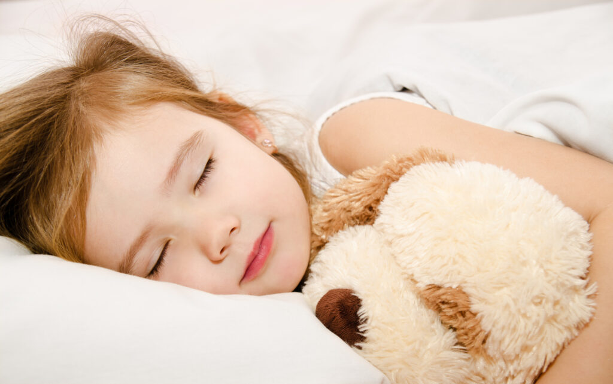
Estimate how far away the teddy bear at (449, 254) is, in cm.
52.2
